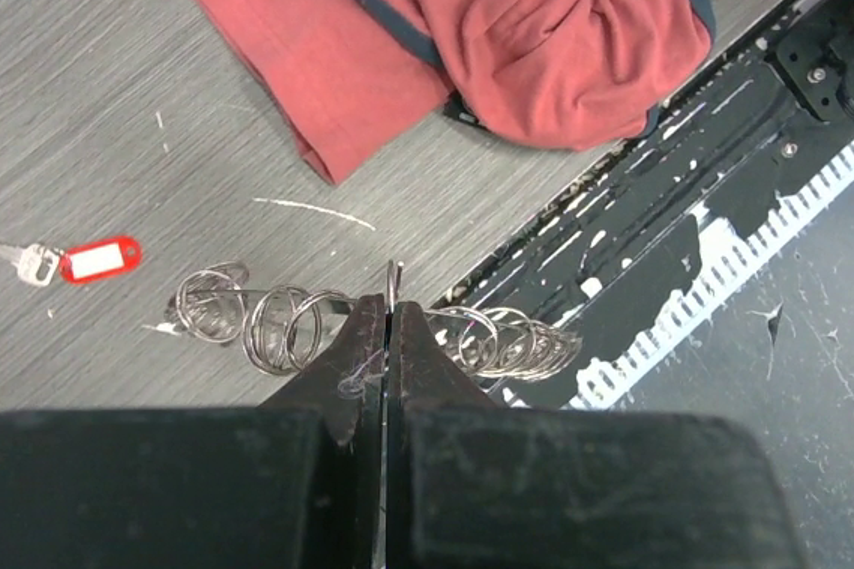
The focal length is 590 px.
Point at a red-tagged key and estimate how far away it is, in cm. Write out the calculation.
Location: (116, 255)
Edges: (61, 270), (139, 250)
Apparent span = sqrt((139 - 61)^2 + (270 - 250)^2) = 81 px
True span: about 4.7 cm
Distance = focal length * true span / apparent span = 590 * 4.7 / 81 = 34.2 cm
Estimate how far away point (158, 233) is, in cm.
36.3
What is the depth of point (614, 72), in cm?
35.2
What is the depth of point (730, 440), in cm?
3.4
